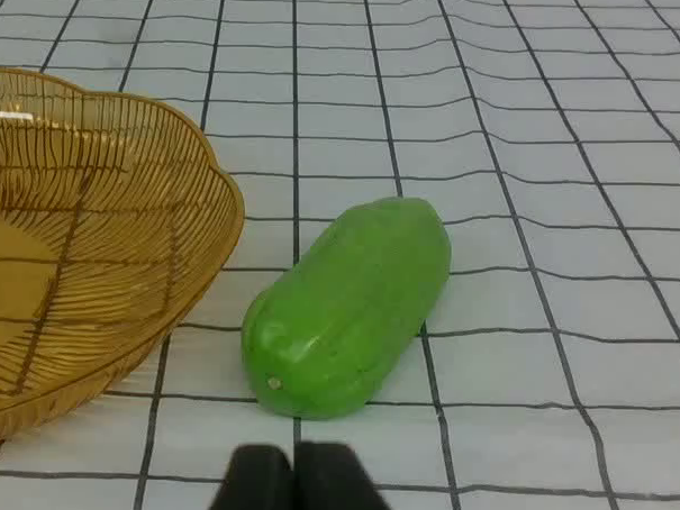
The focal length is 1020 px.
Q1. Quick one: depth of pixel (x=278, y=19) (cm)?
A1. Around 62.9 cm.

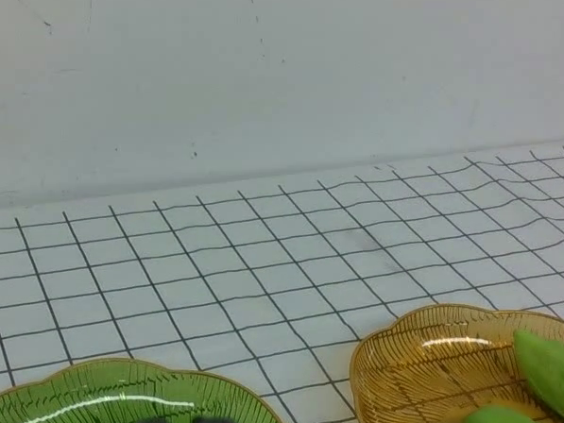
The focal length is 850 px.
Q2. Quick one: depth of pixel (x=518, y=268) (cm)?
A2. Around 87.3 cm.

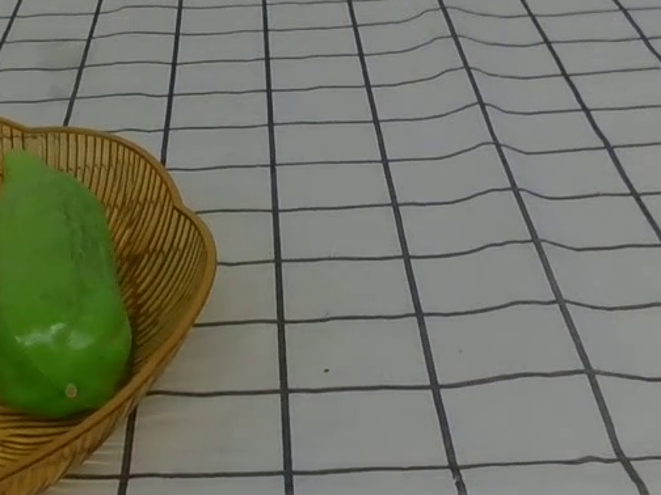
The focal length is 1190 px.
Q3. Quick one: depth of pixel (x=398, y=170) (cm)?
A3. Around 49.6 cm.

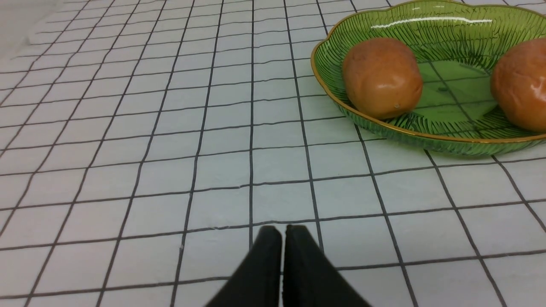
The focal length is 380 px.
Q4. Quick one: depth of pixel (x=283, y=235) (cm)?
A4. Around 24.8 cm.

